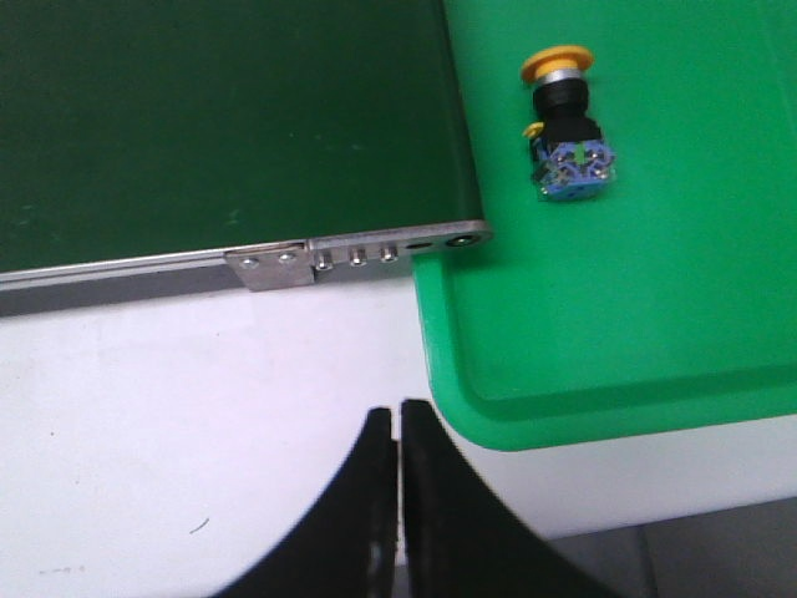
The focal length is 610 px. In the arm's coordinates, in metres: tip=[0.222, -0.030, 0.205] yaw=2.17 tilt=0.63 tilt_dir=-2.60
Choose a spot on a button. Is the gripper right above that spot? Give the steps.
Button: at (567, 118)
Spot straight below the gripper: (393, 455)
Gap right in the picture ≈ 0.092 m
Gap up in the picture ≈ 0.166 m
Picture right, in the arm's axes = (cos(yaw), sin(yaw)) = (cos(2.17), sin(2.17)) = (-0.564, 0.826)
Picture up, in the arm's axes = (-sin(yaw), cos(yaw)) = (-0.826, -0.564)
Move = gap right × picture right + gap up × picture up = 0.092 × (-0.564, 0.826) + 0.166 × (-0.826, -0.564) = (-0.189, -0.018) m
Target = tip + move = (0.222, -0.030) + (-0.189, -0.018) = (0.033, -0.048) m
Length of the move = √((-0.189)² + (-0.018)²) = 0.190 m
Lined up (within 0.02 m)? 0.190 ≥ 0.02, so no
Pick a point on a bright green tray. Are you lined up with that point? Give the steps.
Bright green tray: at (623, 274)
Spot straight below the gripper: (393, 455)
Gap right in the picture ≈ 0.126 m
Gap up in the picture ≈ 0.092 m
Picture right, in the arm's axes = (cos(yaw), sin(yaw)) = (cos(2.17), sin(2.17)) = (-0.564, 0.826)
Picture up, in the arm's axes = (-sin(yaw), cos(yaw)) = (-0.826, -0.564)
Move = gap right × picture right + gap up × picture up = 0.126 × (-0.564, 0.826) + 0.092 × (-0.826, -0.564) = (-0.147, 0.052) m
Target = tip + move = (0.222, -0.030) + (-0.147, 0.052) = (0.075, 0.022) m
Length of the move = √((-0.147)² + 0.052²) = 0.156 m
Lined up (within 0.02 m)? 0.156 ≥ 0.02, so no
